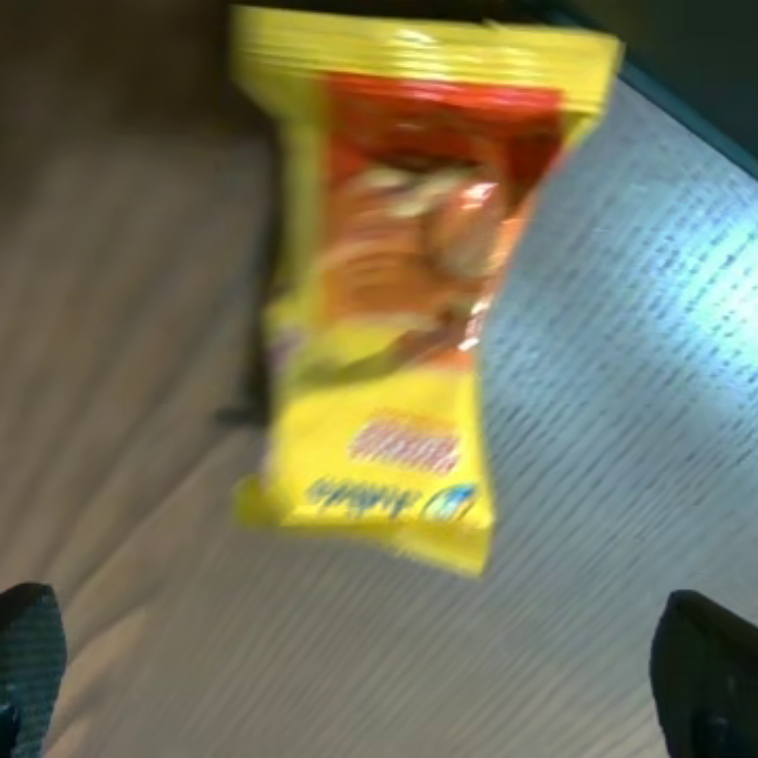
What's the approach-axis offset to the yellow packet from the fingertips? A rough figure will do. 2 inches
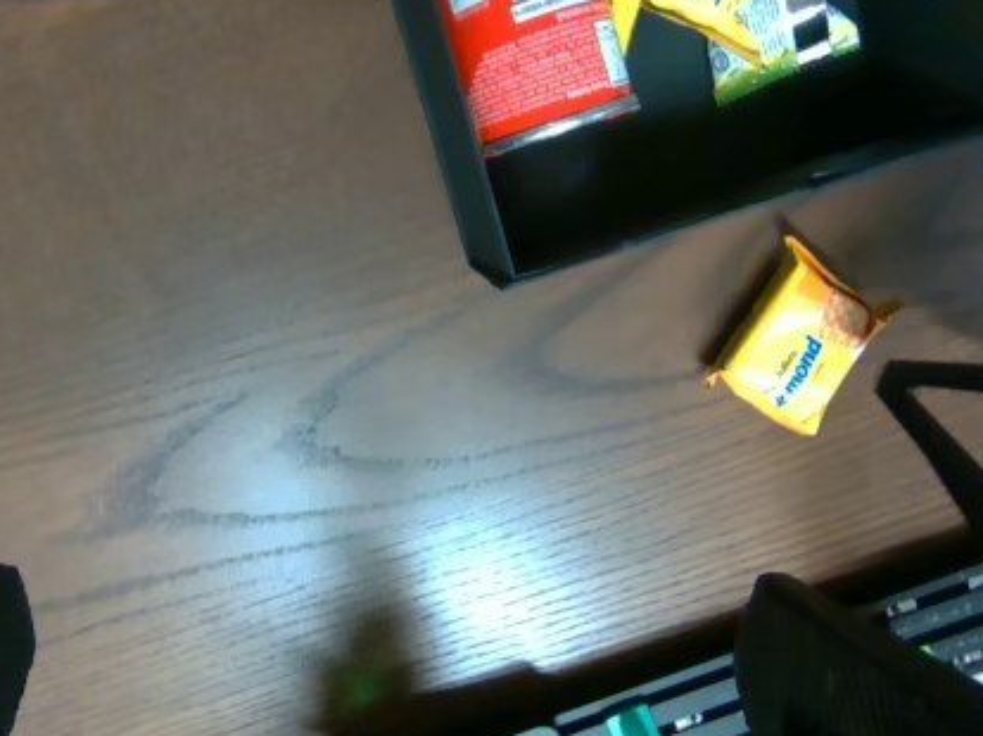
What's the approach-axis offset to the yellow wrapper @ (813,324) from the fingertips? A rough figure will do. 9 inches
